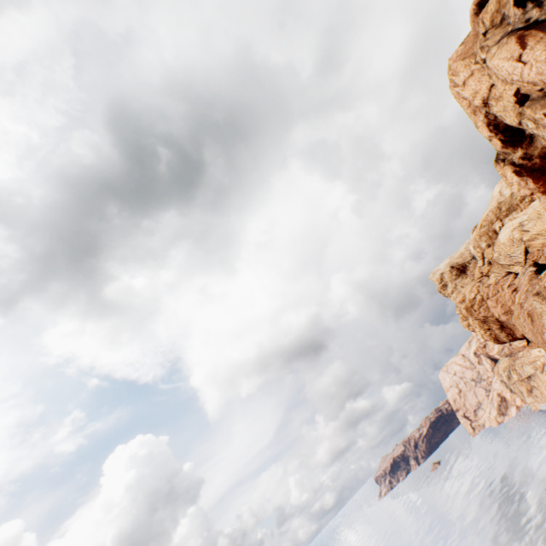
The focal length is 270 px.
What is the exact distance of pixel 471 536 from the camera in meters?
66.1

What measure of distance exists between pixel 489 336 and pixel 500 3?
61555 mm

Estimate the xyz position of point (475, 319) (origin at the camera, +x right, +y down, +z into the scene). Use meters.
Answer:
(42.81, 9.82, 57.69)

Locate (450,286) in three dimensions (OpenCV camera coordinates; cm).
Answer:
(4492, 334, 6894)

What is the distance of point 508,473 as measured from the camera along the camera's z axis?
246ft

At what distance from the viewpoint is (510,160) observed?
682 inches

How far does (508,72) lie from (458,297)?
2498 inches

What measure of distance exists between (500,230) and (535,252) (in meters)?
9.32

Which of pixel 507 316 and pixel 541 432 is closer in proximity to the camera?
pixel 507 316

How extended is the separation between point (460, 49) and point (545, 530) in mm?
76344

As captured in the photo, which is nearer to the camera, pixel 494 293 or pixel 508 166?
pixel 508 166

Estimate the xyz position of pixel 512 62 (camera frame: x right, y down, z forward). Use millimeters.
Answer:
(10128, -8901, 11555)

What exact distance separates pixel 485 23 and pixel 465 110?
4217 millimetres

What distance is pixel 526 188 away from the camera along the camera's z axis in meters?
16.9

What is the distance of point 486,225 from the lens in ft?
193

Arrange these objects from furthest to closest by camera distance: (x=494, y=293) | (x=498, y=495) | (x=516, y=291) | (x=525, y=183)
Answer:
(x=498, y=495)
(x=494, y=293)
(x=516, y=291)
(x=525, y=183)

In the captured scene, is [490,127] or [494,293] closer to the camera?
[490,127]

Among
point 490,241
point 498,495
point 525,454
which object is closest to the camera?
point 490,241

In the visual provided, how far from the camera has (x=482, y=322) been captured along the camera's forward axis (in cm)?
5716

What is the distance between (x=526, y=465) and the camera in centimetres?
7025

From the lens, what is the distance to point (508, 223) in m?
55.1

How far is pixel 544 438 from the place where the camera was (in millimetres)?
73250

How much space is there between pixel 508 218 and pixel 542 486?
2272 inches
